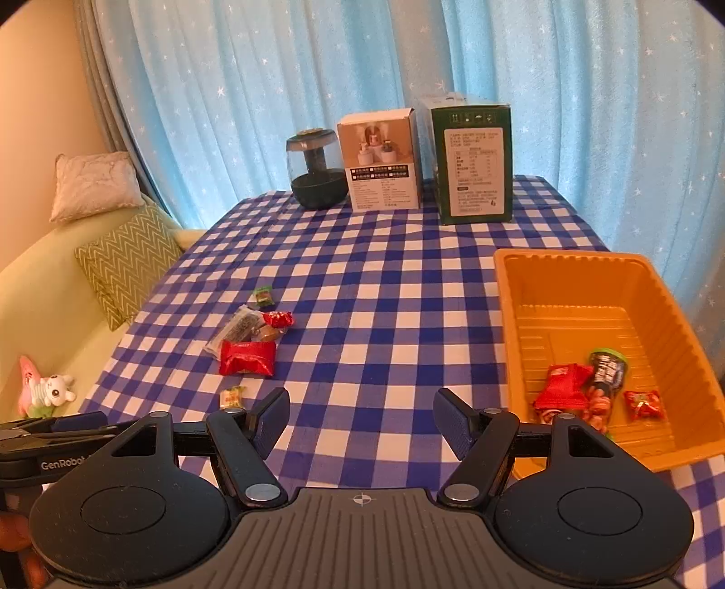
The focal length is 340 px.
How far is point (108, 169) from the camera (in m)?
1.087
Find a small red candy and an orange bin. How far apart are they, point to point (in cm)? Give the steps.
Small red candy: at (243, 356), depth ≈ 36.5 cm
Orange bin: at (565, 303), depth ≈ 36.8 cm
Gap across the image ≈ 39.1 cm
Depth gap = 36.8 - 36.5 = 0.3 cm
Straight-line distance = sqrt(gap across the image^2 + depth gap^2) = sqrt(39.1^2 + 0.3^2) = 39.1 cm
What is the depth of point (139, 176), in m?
1.243
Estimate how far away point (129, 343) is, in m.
0.465
